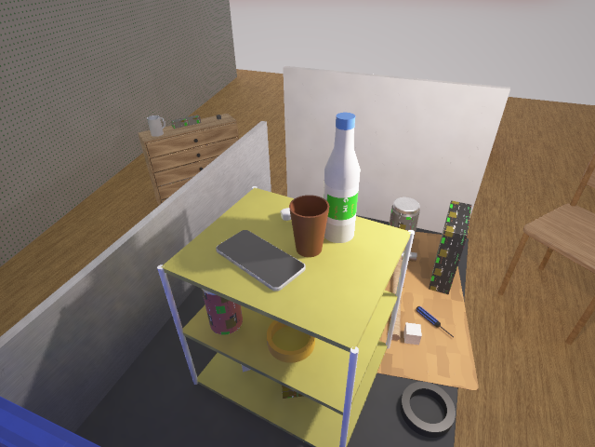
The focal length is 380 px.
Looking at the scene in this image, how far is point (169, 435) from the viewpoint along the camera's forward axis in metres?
0.790

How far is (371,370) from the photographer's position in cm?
88.9

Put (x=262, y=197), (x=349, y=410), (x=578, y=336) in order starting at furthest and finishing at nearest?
(x=578, y=336) → (x=262, y=197) → (x=349, y=410)

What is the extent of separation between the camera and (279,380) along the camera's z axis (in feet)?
2.239

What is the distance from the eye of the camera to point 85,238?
260.1 centimetres

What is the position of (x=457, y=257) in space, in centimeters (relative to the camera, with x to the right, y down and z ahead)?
(41.8, 8.8, 100.2)

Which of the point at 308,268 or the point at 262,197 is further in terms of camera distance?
the point at 262,197

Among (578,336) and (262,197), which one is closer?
(262,197)

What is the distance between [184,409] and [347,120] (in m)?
0.689

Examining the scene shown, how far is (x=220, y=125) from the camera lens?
2721 millimetres

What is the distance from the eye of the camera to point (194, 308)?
1058mm

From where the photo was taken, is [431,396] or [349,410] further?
[431,396]

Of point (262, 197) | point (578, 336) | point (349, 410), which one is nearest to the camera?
point (349, 410)

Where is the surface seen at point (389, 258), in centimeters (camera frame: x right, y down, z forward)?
(16.1, 6.1, 67.6)

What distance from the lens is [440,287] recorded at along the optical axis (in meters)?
1.080

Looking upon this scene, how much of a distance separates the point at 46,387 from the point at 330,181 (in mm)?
639

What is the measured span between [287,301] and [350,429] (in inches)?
14.55

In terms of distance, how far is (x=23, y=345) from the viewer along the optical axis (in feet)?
2.116

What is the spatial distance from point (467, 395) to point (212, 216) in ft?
4.509

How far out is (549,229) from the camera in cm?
187.1

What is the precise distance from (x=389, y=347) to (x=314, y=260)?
0.410 metres

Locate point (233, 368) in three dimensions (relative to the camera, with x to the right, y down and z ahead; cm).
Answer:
(-14.8, 33.7, 89.7)

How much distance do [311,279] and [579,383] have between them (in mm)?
1761
